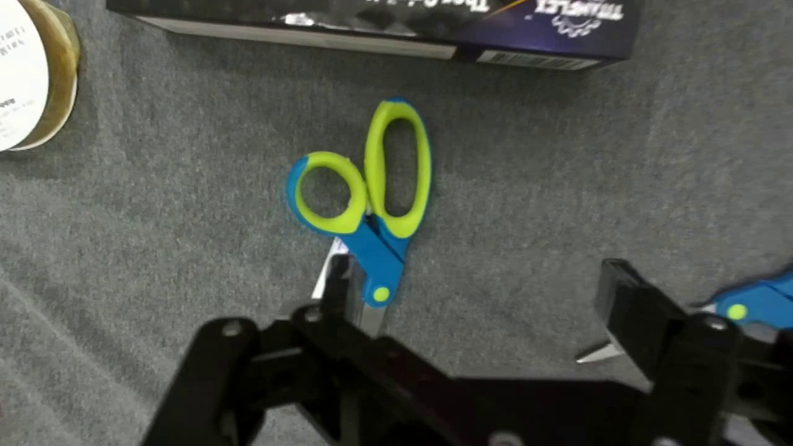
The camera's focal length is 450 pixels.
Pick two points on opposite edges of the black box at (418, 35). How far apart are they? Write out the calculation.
True size ≈ 23.1 cm
Opposite edges: (193, 35), (636, 35)
Size in the image = 636 - 193 = 443 px
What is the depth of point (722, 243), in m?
0.27
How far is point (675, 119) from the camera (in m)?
0.26
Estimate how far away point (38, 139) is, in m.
0.27
